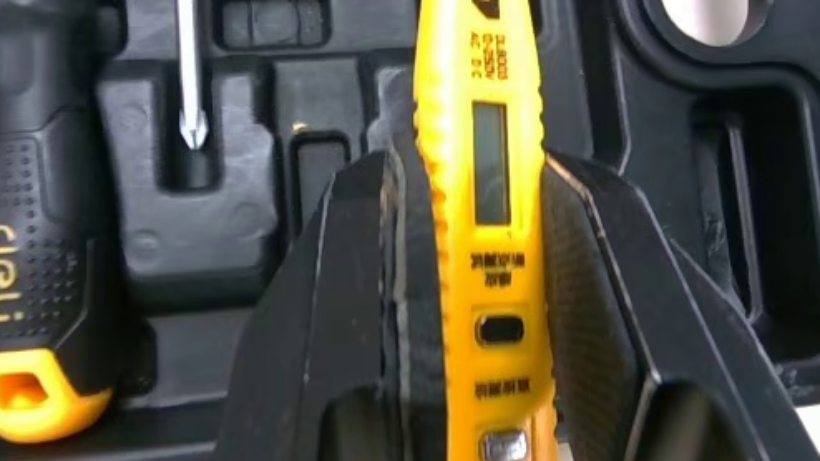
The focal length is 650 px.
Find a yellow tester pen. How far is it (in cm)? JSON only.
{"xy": [477, 97], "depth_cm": 9.2}
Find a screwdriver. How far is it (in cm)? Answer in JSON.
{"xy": [39, 267], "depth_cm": 10.9}
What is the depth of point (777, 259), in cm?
14.2
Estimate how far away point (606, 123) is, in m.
0.136
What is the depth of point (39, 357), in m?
0.107
